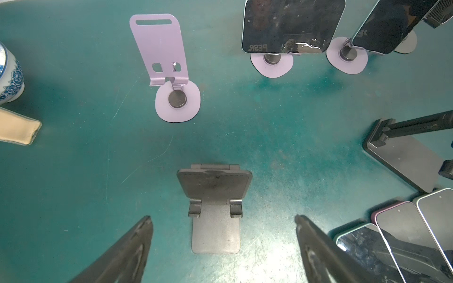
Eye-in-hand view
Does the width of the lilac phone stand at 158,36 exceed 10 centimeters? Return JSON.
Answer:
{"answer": false}
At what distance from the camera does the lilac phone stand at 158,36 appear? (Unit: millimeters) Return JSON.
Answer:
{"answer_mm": 201}
